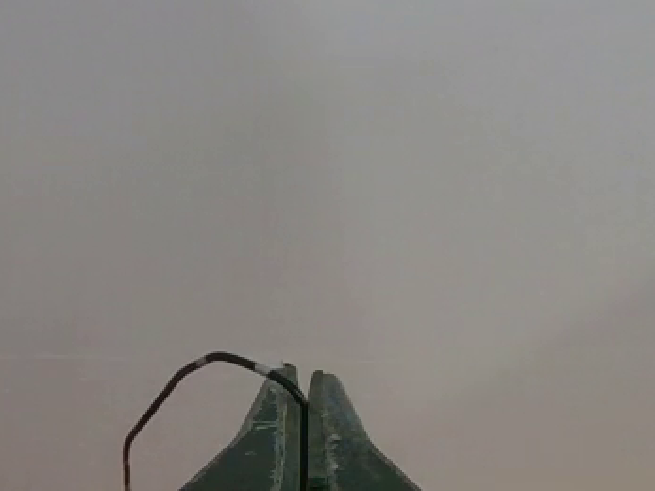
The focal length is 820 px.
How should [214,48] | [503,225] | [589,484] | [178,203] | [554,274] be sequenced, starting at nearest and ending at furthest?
1. [214,48]
2. [178,203]
3. [503,225]
4. [554,274]
5. [589,484]

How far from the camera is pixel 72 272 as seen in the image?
372 millimetres

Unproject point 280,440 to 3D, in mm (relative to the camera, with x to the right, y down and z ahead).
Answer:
(-6, 26, 106)

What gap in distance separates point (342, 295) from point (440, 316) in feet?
0.235

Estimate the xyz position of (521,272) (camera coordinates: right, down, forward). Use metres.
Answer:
(0.115, 0.017, 0.486)

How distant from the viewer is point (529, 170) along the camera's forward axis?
0.440 m

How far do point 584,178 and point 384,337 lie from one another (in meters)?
0.143

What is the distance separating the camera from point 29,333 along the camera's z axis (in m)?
0.383

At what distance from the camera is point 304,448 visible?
0.343 feet

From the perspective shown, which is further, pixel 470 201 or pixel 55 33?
pixel 470 201

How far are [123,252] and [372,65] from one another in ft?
0.464

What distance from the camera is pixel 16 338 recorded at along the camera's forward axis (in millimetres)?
381

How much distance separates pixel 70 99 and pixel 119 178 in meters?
0.042

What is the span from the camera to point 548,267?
0.491 meters

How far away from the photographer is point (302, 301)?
43.5 centimetres

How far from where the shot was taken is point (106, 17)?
0.314 m

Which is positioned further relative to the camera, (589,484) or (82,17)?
(589,484)
